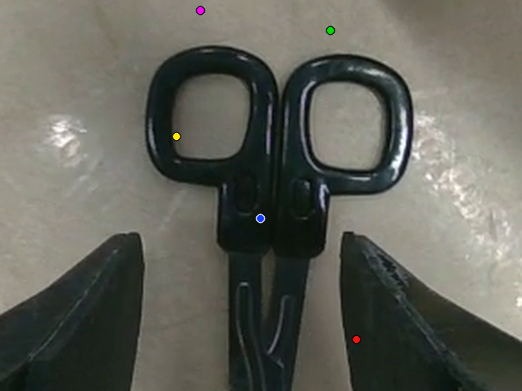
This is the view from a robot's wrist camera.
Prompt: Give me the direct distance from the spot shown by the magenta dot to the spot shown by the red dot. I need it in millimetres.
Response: 86

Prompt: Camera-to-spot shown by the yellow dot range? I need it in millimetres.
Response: 171

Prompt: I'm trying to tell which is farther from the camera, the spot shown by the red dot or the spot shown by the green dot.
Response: spot shown by the green dot

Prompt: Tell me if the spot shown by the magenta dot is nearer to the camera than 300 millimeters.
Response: yes

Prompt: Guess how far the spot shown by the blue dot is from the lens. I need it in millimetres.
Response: 170

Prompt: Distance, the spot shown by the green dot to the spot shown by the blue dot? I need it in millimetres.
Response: 48

